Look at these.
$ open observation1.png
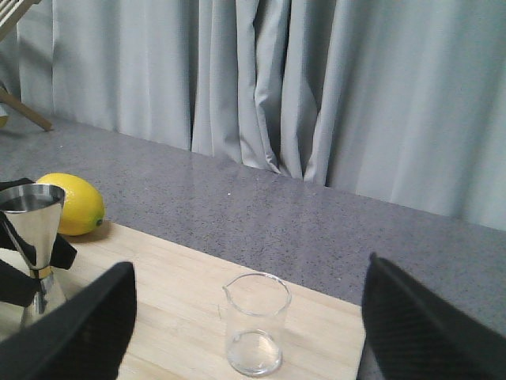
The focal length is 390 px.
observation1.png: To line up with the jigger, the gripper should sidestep left.
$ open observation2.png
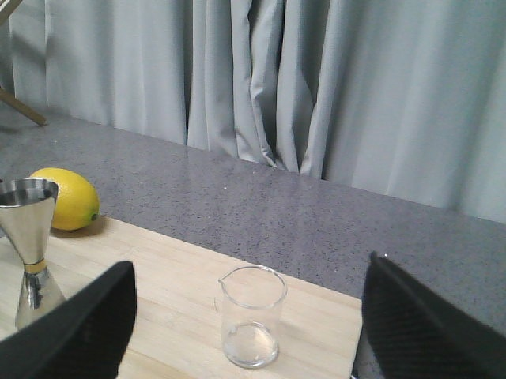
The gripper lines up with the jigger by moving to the left.
